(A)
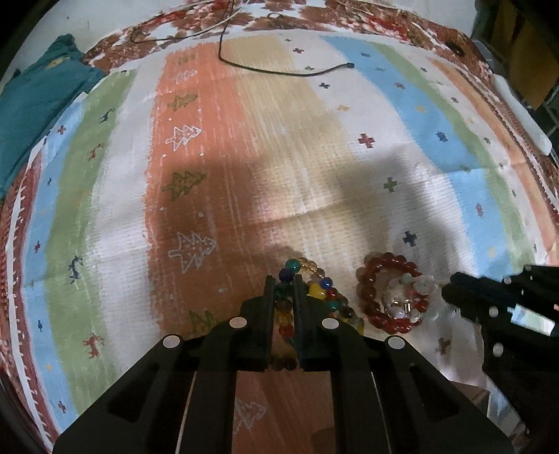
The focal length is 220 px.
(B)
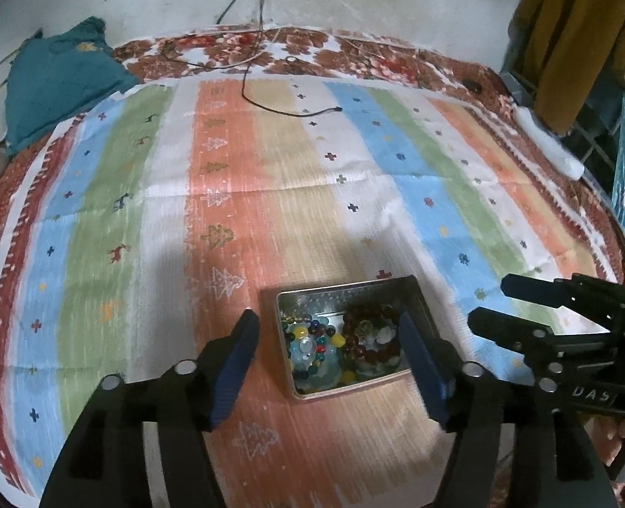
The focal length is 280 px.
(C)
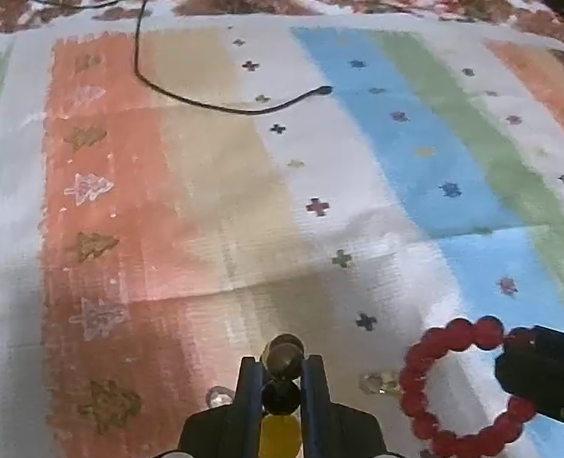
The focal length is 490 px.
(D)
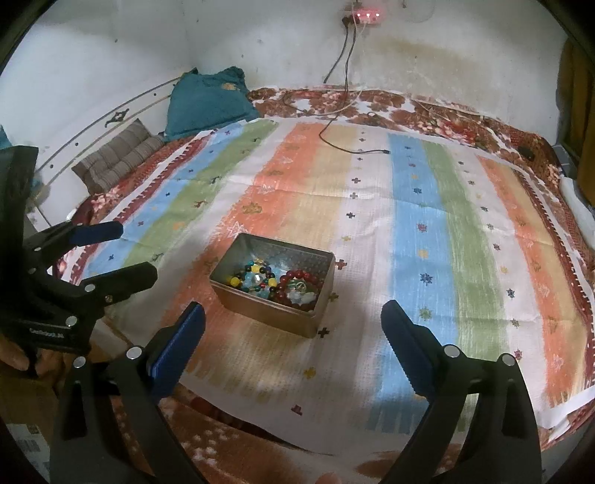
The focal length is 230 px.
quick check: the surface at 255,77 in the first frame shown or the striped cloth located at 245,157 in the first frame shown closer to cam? The striped cloth located at 245,157 in the first frame shown is closer to the camera.
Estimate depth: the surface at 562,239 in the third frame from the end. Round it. Roughly 46 cm.
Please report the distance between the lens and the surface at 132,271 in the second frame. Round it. That's 27 cm.
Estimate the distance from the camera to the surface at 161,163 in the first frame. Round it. It's 19 cm away.
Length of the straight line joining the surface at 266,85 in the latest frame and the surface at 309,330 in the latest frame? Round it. Roughly 120 cm.
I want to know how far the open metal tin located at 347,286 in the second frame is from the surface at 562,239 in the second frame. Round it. 61 cm or so.
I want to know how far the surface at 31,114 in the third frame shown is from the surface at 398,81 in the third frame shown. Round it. About 43 cm, straight-line.
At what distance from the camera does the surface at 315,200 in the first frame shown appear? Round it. It's 18 cm away.
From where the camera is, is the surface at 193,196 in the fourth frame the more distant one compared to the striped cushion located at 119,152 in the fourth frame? no
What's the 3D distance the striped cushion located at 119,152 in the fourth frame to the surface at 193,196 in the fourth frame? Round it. 52 cm
